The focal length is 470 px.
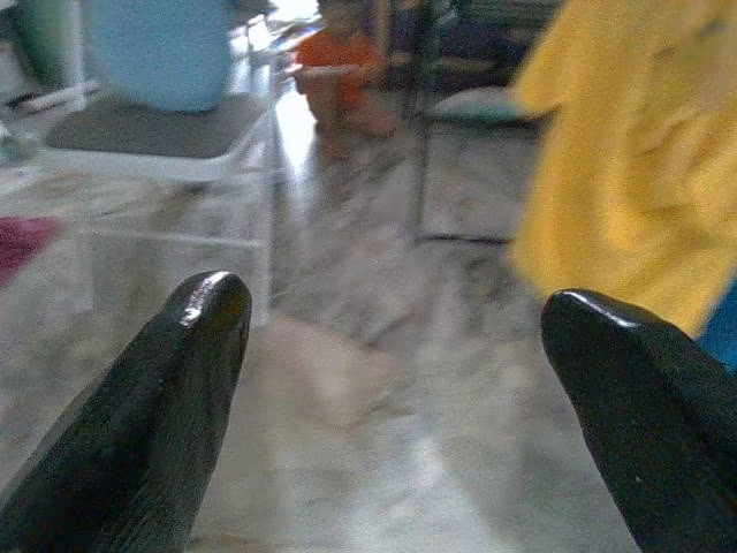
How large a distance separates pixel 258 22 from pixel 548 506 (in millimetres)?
1098

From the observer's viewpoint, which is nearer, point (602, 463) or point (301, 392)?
point (602, 463)

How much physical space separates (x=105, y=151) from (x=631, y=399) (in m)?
0.929

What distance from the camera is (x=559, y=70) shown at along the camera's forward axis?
30.75 inches

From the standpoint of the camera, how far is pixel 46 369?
0.938 meters

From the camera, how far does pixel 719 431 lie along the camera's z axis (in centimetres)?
6.0

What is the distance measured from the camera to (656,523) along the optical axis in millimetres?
70

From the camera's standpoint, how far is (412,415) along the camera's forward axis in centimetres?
92.3

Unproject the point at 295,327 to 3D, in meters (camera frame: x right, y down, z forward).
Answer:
(-0.173, 0.114, 1.066)

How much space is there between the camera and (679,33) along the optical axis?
0.641 metres

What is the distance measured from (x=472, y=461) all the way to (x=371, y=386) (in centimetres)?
24.3

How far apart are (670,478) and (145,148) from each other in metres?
0.920

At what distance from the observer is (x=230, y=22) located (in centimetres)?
89.8

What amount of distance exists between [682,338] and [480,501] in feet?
2.796

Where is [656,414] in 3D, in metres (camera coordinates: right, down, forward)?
(0.042, 0.020, 0.068)

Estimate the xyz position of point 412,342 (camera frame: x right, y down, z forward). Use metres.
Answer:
(0.094, 0.147, 1.058)

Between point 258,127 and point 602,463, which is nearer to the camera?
point 602,463

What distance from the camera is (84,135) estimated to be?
0.848 meters

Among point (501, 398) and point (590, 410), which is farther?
point (501, 398)

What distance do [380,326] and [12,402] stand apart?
29.31 inches

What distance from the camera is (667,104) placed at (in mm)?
685
